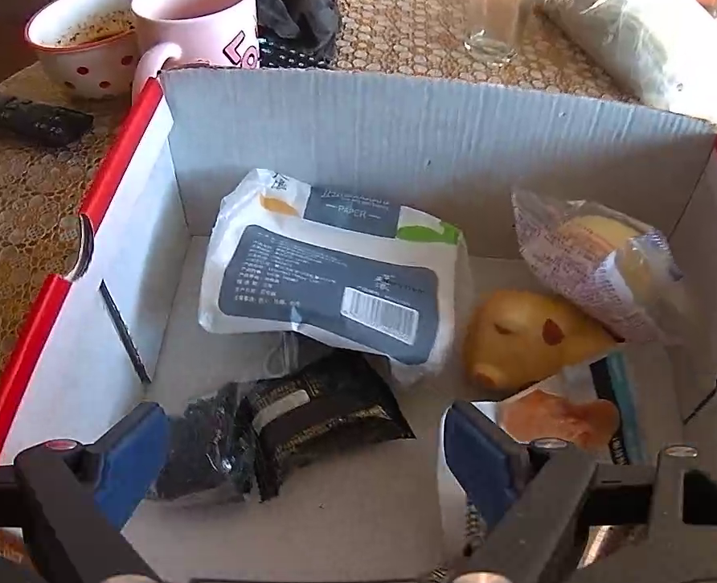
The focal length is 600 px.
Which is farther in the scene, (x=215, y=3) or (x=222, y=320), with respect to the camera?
(x=215, y=3)

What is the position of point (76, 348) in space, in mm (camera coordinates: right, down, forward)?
(-99, 21, 197)

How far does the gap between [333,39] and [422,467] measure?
0.367 m

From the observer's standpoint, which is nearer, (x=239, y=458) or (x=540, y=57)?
(x=239, y=458)

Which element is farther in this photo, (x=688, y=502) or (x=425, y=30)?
(x=425, y=30)

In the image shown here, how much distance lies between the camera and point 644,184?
0.917 feet

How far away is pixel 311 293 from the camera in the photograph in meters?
0.244

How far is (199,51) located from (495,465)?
1.032 feet

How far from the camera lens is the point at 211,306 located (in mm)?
238

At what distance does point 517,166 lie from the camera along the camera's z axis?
28.1 centimetres

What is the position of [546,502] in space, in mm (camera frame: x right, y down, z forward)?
(26, 29, 77)

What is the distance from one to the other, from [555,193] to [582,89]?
0.713ft

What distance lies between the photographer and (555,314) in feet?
0.821

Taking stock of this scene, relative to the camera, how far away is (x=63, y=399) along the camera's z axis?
189 millimetres

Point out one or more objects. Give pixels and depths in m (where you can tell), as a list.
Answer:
- cloudy plastic bag [635, 39]: 0.419 m
- open cardboard box [394, 120]: 0.268 m
- yellow pig toy [530, 345]: 0.247 m
- empty glass [498, 11]
- pink mug [201, 19]
- black remote [16, 116]: 0.384 m

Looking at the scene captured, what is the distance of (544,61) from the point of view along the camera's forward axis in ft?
1.570

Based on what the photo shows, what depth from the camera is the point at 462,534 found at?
0.230 metres

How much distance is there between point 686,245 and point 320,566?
0.780ft
